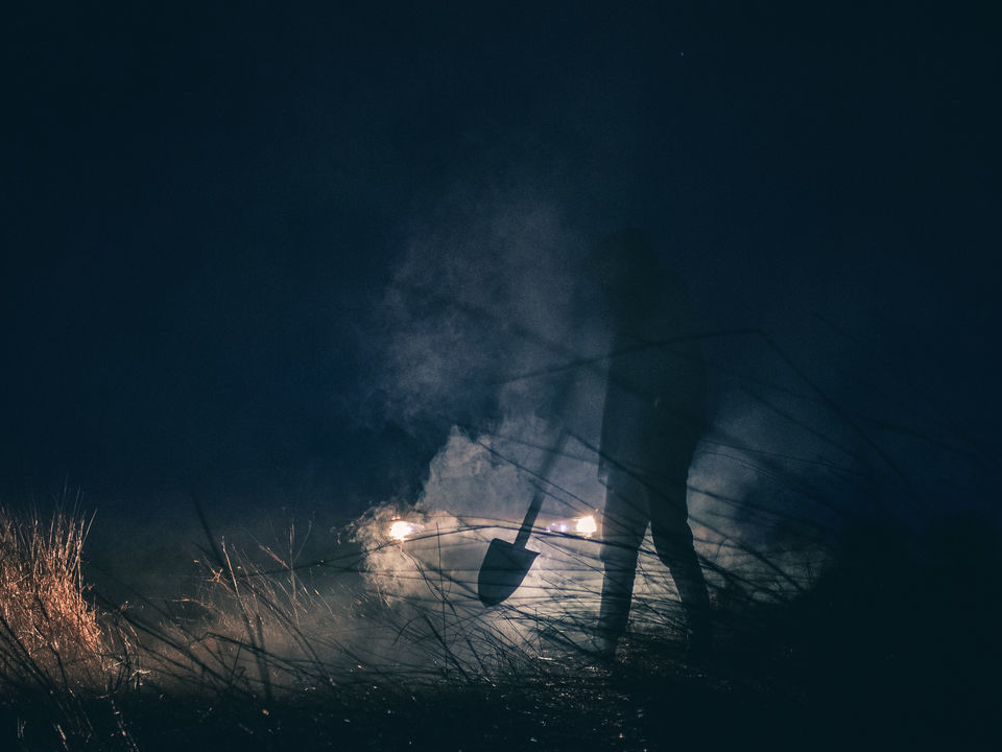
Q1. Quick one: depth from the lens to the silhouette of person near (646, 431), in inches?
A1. Maybe 95.7 in.

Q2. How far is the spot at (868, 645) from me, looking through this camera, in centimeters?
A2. That's 108.1 cm.

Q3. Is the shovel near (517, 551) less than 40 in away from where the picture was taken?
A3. nope

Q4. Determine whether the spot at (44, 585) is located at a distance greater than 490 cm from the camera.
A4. nope

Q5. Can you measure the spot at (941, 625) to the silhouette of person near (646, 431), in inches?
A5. roughly 54.9 in

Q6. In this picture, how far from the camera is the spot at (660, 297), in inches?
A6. I'd say 102.7 in.

